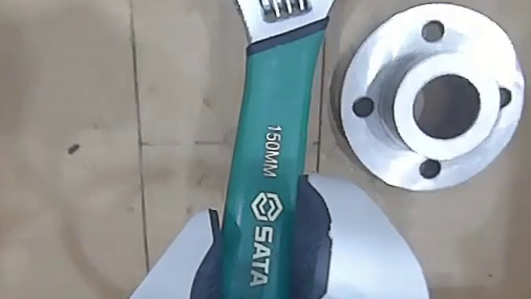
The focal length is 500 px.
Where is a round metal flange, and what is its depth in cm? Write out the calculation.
Position in the image: (434, 86)
Edge pixels: (369, 169), (496, 24)
Size in pixels = √((496 − 369)² + (169 − 24)²) = 193 px
Actual size ≈ 5.7 cm
Distance = focal length × actual size / size in pixels = 500 × 5.7 / 193 = 14.8 cm
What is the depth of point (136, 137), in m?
0.17
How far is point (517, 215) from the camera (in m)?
0.17
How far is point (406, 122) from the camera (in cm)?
14.2
